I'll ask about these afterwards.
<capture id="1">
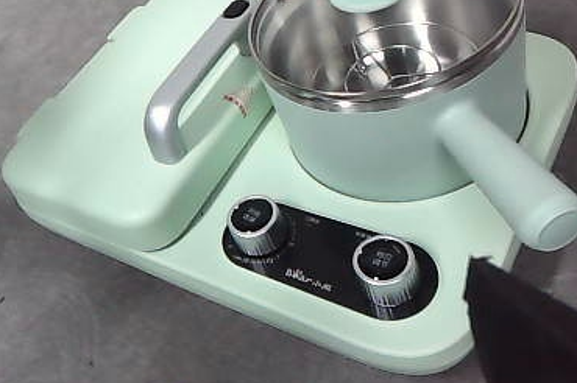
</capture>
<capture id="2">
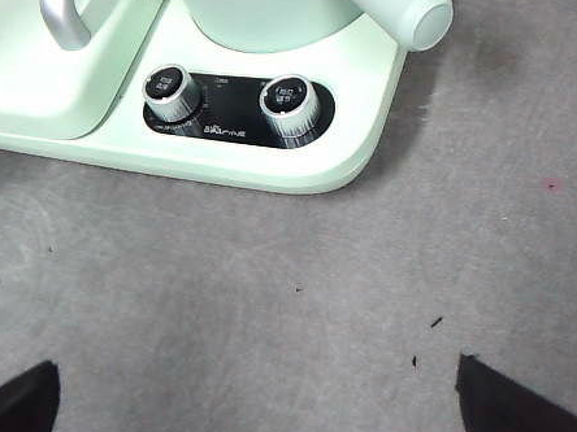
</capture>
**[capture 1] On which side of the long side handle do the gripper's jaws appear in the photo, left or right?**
right

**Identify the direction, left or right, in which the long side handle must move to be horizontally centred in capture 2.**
left

